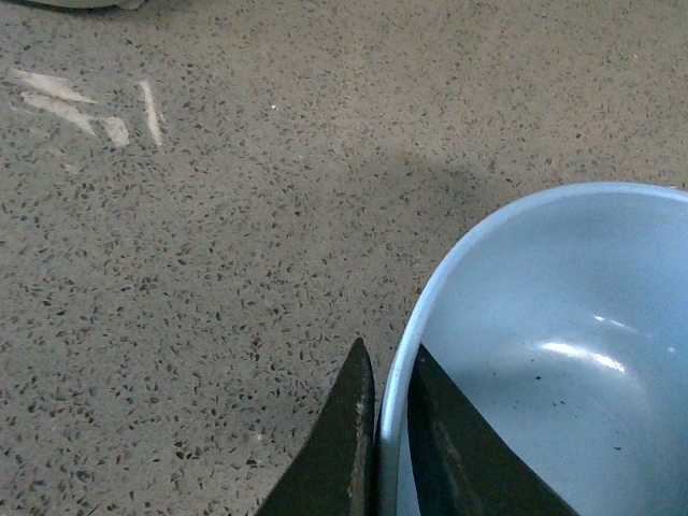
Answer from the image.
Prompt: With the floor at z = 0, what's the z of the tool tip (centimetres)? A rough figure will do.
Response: The drop is 5cm.

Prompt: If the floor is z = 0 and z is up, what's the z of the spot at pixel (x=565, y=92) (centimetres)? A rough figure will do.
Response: Its height is 0cm.

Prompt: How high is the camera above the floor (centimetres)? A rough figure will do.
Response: It's 15cm up.

